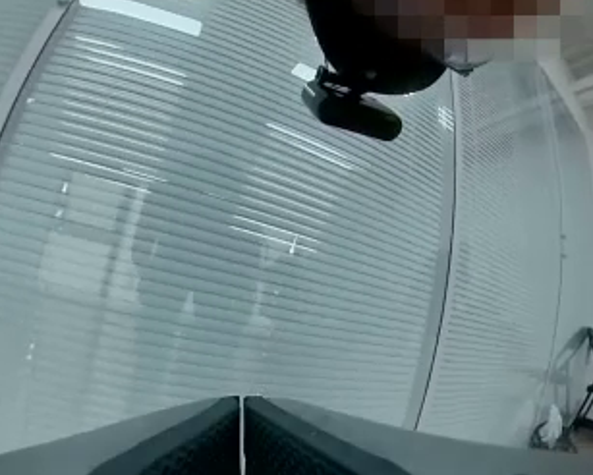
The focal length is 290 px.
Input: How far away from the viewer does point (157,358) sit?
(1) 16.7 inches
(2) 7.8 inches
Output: (1)
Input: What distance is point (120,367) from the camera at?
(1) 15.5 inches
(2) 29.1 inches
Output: (1)
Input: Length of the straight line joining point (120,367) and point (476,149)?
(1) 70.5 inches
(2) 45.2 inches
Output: (2)
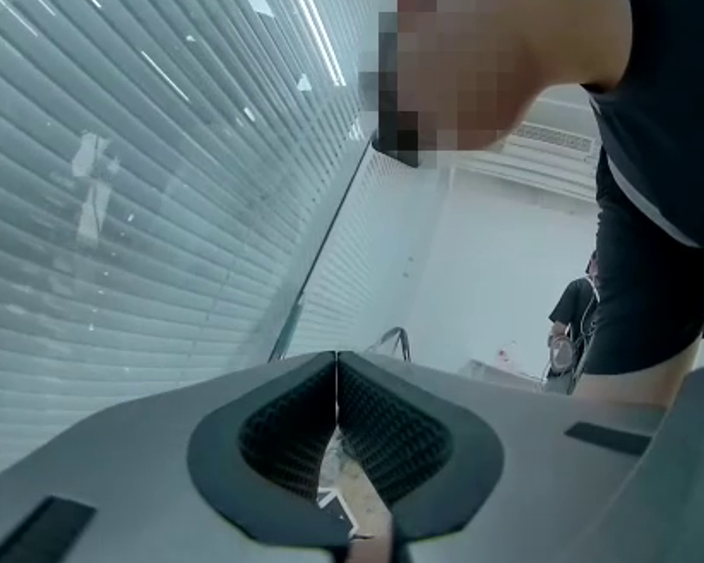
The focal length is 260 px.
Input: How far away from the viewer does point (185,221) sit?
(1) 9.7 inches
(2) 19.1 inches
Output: (1)
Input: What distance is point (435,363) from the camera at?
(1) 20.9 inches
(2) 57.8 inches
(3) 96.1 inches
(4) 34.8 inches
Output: (3)
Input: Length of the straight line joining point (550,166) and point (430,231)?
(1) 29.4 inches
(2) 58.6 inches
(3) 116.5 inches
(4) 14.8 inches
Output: (2)
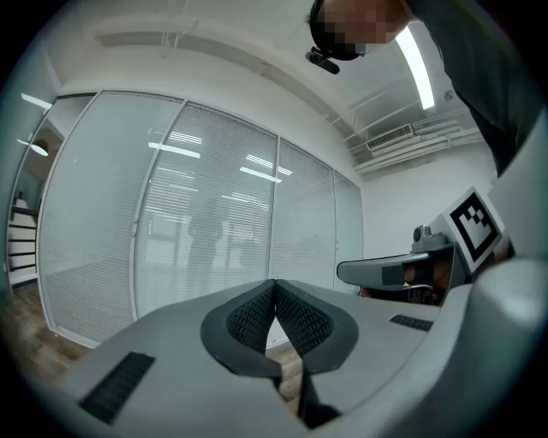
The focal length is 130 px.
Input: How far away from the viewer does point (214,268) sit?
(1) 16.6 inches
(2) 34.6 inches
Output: (2)
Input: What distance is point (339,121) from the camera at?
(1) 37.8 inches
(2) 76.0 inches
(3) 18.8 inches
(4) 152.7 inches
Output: (2)
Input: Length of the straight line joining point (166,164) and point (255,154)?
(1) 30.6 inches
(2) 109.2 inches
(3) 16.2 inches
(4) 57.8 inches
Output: (1)
